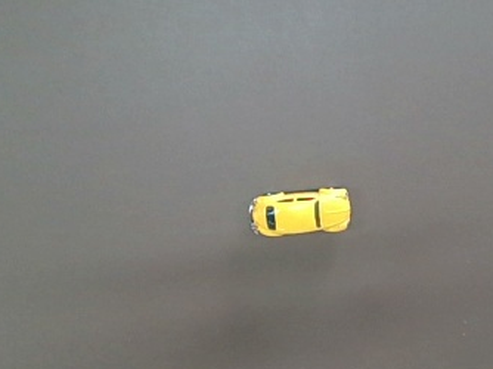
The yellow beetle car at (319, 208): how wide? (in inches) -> 2
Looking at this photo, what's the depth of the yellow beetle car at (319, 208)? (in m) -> 0.60
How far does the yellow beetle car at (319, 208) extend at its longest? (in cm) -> 11
